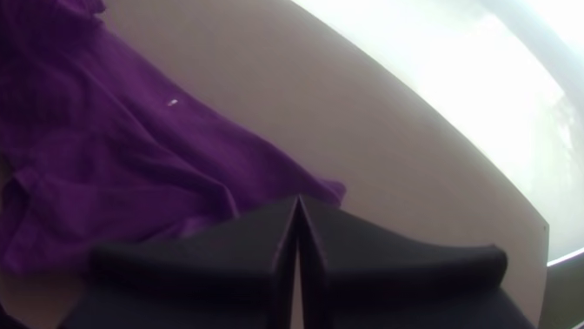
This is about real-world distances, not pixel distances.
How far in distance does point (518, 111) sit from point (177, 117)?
54.6cm

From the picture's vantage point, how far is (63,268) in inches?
6.06

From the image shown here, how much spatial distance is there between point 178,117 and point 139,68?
7.2 cm

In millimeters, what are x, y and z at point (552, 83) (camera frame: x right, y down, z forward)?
(447, -120, 351)

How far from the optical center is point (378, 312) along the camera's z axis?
39 mm

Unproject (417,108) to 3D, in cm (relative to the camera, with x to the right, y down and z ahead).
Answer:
(16.8, -7.2, 37.0)

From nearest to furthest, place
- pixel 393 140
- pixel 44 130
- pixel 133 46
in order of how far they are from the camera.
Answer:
pixel 44 130 → pixel 133 46 → pixel 393 140

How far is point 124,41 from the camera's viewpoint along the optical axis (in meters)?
0.266

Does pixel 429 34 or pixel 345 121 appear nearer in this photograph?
pixel 345 121

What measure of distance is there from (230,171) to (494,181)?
0.363 meters

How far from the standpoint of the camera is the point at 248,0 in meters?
0.361

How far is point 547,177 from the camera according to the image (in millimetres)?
454

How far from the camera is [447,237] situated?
29.0 cm

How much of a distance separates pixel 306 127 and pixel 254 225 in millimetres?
232

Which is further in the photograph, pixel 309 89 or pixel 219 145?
pixel 309 89

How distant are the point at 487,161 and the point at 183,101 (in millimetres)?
410

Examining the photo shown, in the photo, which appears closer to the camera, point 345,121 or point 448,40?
point 345,121

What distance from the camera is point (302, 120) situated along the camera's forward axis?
0.975 feet

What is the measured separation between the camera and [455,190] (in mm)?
327

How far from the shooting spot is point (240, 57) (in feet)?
1.013

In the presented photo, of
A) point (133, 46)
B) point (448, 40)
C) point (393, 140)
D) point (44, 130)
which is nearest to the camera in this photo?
point (44, 130)

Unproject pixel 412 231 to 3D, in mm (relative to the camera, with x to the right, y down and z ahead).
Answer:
(120, 70, 280)

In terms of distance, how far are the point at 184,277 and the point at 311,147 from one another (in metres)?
0.252
